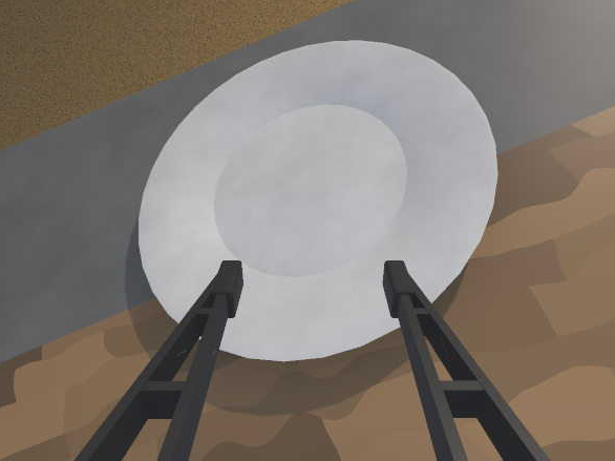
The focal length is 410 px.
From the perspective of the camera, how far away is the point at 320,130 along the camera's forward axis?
26.1cm

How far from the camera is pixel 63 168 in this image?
33.1 centimetres

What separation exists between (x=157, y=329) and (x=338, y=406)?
11.3cm

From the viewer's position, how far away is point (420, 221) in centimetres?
20.7

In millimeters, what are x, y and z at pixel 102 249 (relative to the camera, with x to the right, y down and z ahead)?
(-137, 13, 279)

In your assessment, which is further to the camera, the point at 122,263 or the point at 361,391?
the point at 122,263

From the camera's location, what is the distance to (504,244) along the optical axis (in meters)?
0.20

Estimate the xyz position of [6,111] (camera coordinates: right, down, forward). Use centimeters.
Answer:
(-149.6, -59.2, 207.3)

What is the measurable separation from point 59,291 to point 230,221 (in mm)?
126

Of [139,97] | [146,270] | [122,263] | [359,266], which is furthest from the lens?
[139,97]

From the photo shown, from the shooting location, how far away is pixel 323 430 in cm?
18.6

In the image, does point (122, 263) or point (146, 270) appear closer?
point (146, 270)

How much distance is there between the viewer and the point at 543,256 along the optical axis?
0.19 metres

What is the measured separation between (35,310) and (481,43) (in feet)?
1.10

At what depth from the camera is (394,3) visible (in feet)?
0.99

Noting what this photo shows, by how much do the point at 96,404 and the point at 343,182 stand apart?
0.603ft

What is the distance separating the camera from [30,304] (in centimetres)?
27.6
